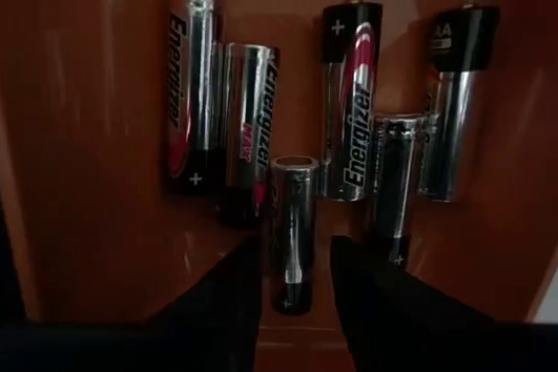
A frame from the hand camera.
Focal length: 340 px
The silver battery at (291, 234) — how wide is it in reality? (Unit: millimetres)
It's about 14 mm across.
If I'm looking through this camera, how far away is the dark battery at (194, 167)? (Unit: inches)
That's 3.7 in.
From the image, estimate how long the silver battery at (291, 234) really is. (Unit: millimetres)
It comes to about 39 mm.
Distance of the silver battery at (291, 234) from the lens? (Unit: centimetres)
10.1 cm.
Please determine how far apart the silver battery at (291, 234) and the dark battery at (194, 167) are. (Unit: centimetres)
Best guess: 3.4 cm.
